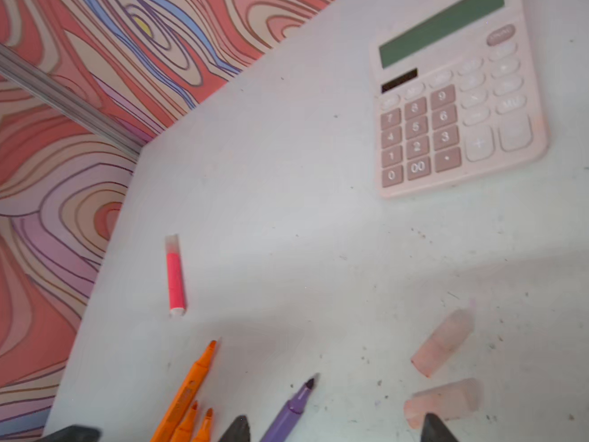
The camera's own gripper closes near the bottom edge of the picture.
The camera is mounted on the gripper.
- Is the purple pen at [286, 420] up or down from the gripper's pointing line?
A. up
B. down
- B
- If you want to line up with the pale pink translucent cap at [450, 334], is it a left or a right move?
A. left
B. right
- B
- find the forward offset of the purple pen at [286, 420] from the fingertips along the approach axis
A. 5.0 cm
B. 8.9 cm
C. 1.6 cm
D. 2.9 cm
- B
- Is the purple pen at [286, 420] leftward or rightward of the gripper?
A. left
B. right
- A
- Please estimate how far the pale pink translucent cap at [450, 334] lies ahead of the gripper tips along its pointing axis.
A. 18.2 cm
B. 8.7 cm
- B
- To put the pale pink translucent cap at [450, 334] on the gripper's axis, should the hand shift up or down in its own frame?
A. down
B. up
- A
